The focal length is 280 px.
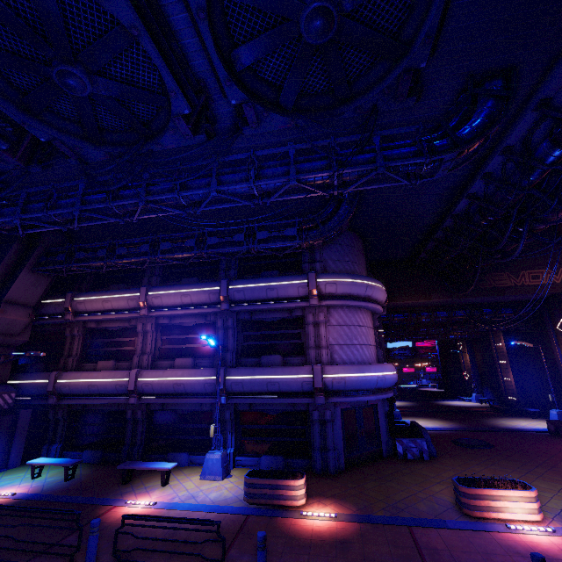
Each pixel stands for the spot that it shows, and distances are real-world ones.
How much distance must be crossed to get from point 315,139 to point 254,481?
41.6 feet

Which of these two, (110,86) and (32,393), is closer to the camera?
(110,86)

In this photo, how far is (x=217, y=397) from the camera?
13711 millimetres

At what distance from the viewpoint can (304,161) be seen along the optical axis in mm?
9039

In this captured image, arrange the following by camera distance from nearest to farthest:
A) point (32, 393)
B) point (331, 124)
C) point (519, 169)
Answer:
point (331, 124), point (519, 169), point (32, 393)

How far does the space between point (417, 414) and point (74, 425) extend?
27.2 m

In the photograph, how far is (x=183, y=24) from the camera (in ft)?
22.3

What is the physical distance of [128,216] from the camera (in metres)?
10.3

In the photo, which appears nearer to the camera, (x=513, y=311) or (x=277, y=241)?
(x=277, y=241)

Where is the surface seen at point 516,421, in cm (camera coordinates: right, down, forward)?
(1904, 1131, 2269)

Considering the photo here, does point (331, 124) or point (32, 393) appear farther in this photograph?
point (32, 393)

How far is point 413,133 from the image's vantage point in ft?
33.5

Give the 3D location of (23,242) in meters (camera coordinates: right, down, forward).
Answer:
(-13.78, -2.04, 15.02)

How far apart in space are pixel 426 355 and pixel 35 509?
5878 centimetres

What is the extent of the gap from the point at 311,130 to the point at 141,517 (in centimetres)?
1240

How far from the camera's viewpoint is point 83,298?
55.9ft

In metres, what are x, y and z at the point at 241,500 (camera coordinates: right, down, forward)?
(-1.48, 8.11, 10.40)

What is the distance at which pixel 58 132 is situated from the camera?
858 cm

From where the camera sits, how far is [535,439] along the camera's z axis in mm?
17297

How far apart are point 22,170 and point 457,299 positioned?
25806 millimetres

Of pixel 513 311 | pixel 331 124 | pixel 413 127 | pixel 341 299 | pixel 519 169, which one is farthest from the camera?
pixel 513 311

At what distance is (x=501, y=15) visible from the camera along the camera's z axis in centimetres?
680

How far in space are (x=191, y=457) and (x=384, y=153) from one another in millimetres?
15951
